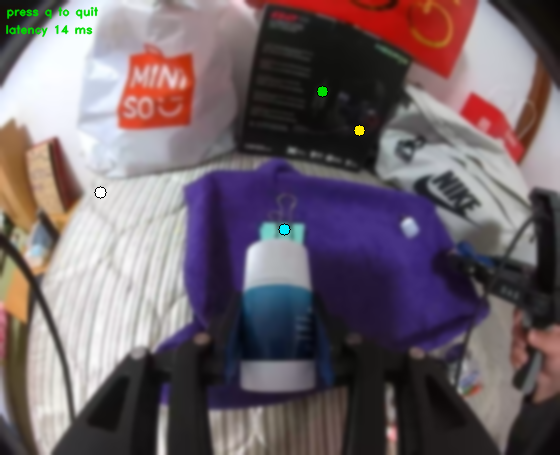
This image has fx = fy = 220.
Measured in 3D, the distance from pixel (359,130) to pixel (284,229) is 21.2 cm.
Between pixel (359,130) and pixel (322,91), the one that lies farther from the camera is pixel (359,130).
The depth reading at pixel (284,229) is 20.5 cm.
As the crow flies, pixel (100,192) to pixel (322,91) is 33.1 cm.
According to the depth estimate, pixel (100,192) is 21.6 cm from the camera.
